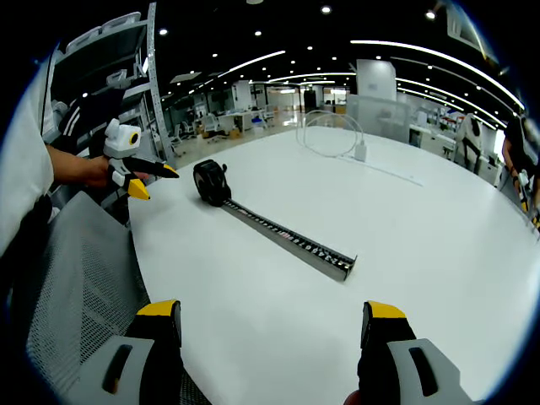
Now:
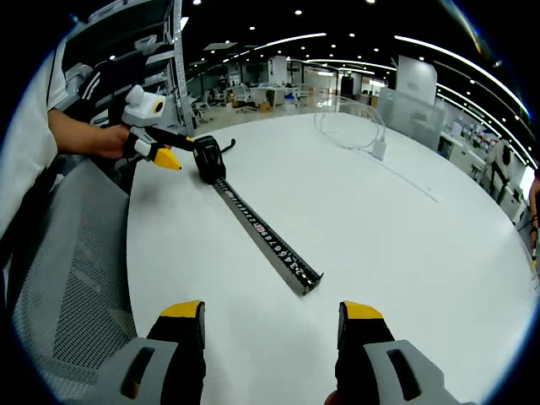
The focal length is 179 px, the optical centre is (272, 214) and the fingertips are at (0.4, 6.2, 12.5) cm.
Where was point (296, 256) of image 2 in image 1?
[327, 250]
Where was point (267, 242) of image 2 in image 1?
[297, 245]
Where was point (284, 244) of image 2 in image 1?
[313, 242]
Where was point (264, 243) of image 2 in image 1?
[294, 247]
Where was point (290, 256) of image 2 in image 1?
[322, 251]
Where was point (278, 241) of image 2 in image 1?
[306, 242]
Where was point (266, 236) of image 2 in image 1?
[293, 240]
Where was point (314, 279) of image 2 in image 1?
[349, 263]
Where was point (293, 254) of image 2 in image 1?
[323, 249]
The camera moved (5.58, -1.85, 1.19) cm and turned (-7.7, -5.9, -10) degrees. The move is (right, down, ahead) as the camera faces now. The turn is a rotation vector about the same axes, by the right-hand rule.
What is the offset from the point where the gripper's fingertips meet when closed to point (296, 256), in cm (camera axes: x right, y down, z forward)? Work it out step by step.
Same point in image 1: (327, 250)
Lens distortion: small
Without the rotation = (327, 250) rotated by (7.7, 5.9, 10) degrees = (341, 237)
Shift in x = 341 - 296 = 45 px
Pixels from centre = 341 - 272 = 69 px
Depth = (focal length * move right - pixels from centre * move ahead) / shift = (179 * 5.58 - 69 * 1.19) / 45 = (998.82 - 82.11) / 45 = 916.71 / 45 = 20.4 cm
Right of the camera ≈ 2.8 cm
Down from the camera ≈ 5.0 cm
Offset = (right, down, depth) - fingertips = (2.8, 5.0, 20.4) - (0.4, 6.2, 12.5) = (2.4, -1.2, 7.9) cm
Between the fingers? no
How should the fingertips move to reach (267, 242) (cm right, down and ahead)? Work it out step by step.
Same point in image 1: (297, 245)
Lens distortion: small
Without the rotation = (297, 245) rotated by (7.7, 5.9, 10) degrees = (312, 227)
Shift in x = 312 - 267 = 45 px
Pixels from centre = 312 - 272 = 40 px
Depth = (focal length * move right - pixels from centre * move ahead) / shift = (179 * 5.58 - 40 * 1.19) / 45 = (998.82 - 47.6) / 45 = 951.22 / 45 = 21.1 cm
Right of the camera = (x - centre x) * depth / focal length = (267 - 272) * 21.1 / 179 = -0.6 cm
Down from the camera = (y - centre y) * depth / focal length = (242 - 214) * 21.1 / 179 = 3.3 cm
Offset = (right, down, depth) - fingertips = (-0.6, 3.3, 21.1) - (0.4, 6.2, 12.5) = (-1.0, -2.9, 8.6) cm
Between the fingers? no
